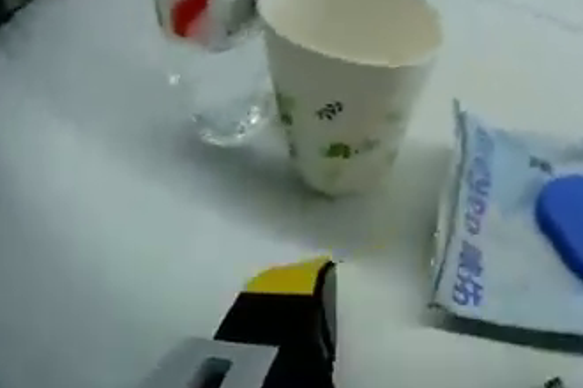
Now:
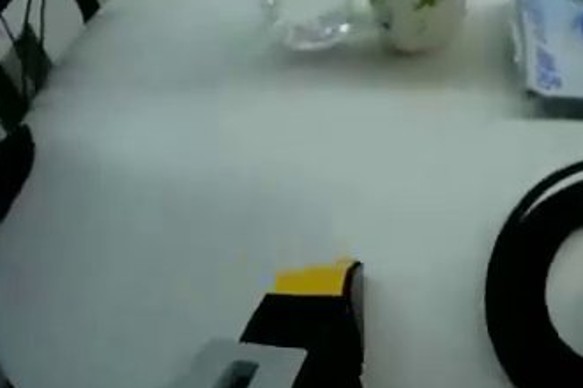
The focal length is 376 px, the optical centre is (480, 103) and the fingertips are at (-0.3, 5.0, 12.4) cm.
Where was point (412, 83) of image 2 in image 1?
[308, 239]
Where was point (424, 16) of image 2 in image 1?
[337, 164]
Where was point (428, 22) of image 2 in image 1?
[342, 169]
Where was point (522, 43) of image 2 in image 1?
[447, 231]
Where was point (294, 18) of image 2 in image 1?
[199, 104]
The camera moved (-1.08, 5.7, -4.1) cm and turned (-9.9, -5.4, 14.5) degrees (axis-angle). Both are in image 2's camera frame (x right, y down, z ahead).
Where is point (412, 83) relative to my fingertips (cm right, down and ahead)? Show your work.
In image 1: (308, 239)
Lens distortion: too large to triangulate
Estimated depth ≈ 19.5 cm
Right of the camera = (x - centre x) × depth / focal length = (412 - 480) × 19.5 / 376 = -3.5 cm
Down from the camera = (y - centre y) × depth / focal length = (83 - 103) × 19.5 / 376 = -1.0 cm
Offset = (right, down, depth) - fingertips = (-3.5, -1.0, 19.5) - (-0.3, 5.0, 12.4) = (-3.2, -6.0, 7.1) cm
Would closing now pinch that exact spot? no
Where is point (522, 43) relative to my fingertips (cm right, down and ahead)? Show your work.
In image 1: (447, 231)
Lens distortion: small
With the camera's turn undone = (447, 231) rotated by (9.9, 5.4, -14.5) degrees = (507, 162)
Shift in y = 162 - 43 = 119 px
Pixels from centre = 162 - 103 = 59 px
Depth = (focal length × move down - pixels from centre × move ahead) / shift = (376 × 5.7 - 59 × (-4.1)) / 119 = (2143.2 - (-241.9)) / 119 = 2385.1 / 119 = 20.0 cm
Right of the camera = (x - centre x) × depth / focal length = (522 - 480) × 20.0 / 376 = 2.2 cm
Down from the camera = (y - centre y) × depth / focal length = (43 - 103) × 20.0 / 376 = -3.2 cm
Offset = (right, down, depth) - fingertips = (2.2, -3.2, 20.0) - (-0.3, 5.0, 12.4) = (2.5, -8.2, 7.6) cm
Would closing now pinch that exact spot? no
